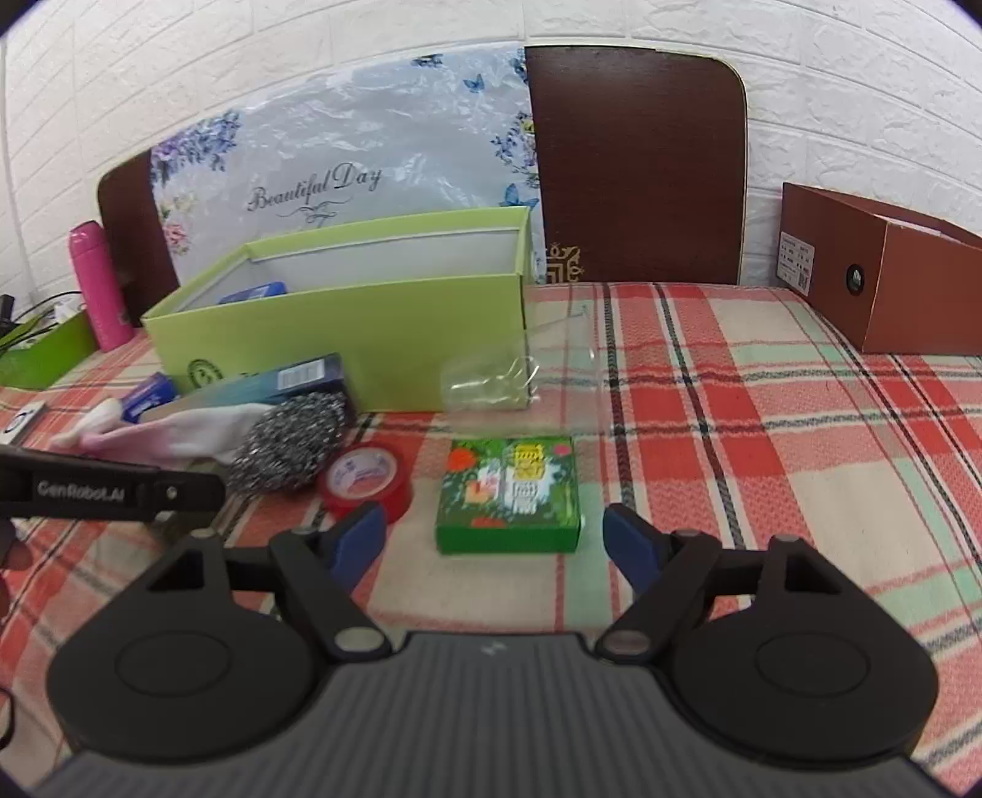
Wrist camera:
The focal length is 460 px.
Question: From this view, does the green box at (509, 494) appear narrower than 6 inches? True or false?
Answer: True.

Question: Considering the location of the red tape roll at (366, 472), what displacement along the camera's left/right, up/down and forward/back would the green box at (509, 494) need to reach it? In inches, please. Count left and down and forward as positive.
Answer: (+2.7, -0.2, +0.7)

